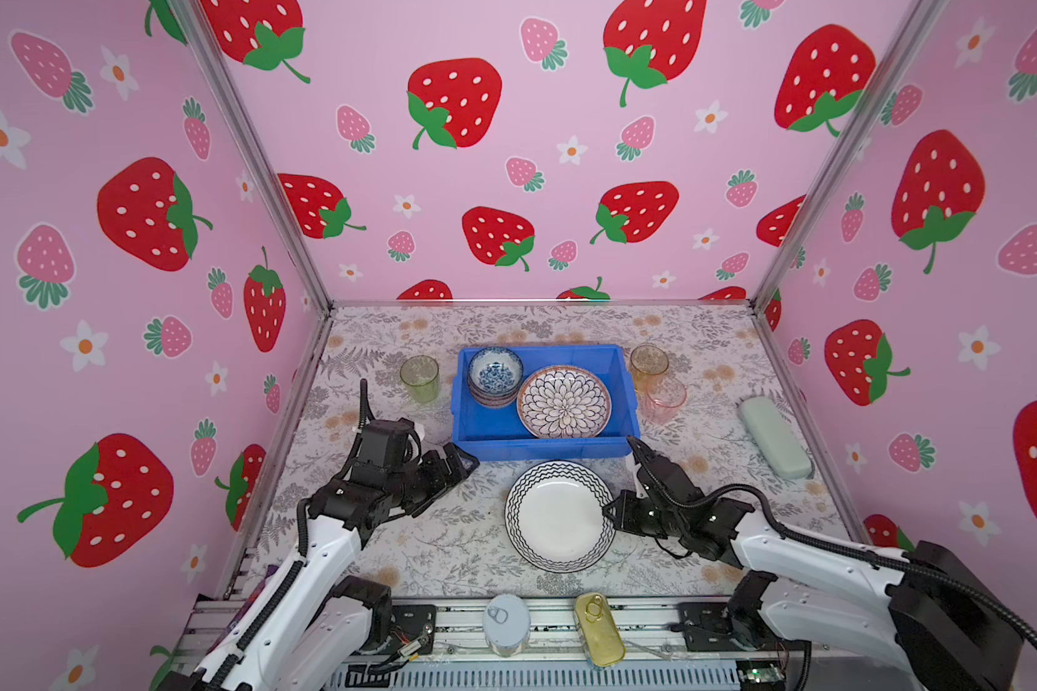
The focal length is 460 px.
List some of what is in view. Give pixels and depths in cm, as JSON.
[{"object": "large floral patterned plate", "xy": [557, 402], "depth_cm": 102.7}, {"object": "blue floral bowl", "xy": [495, 370], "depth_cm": 100.8}, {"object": "yellow oval tin", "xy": [607, 648], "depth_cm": 69.6}, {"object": "aluminium base rail", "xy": [430, 649], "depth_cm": 73.1}, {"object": "grey oblong case", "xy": [761, 417], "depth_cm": 98.2}, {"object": "white round can", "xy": [507, 618], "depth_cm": 71.7}]
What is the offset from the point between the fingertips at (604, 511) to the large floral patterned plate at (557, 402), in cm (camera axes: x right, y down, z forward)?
-7.4, -18.3, 16.9
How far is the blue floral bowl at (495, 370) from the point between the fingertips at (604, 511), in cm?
36.4
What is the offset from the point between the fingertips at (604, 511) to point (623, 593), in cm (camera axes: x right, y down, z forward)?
2.1, 12.2, -6.2
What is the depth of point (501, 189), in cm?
101.6
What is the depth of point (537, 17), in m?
0.782
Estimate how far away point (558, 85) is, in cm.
85.9
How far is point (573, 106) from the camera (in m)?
0.890
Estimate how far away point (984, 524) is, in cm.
66.6
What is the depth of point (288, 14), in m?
0.771
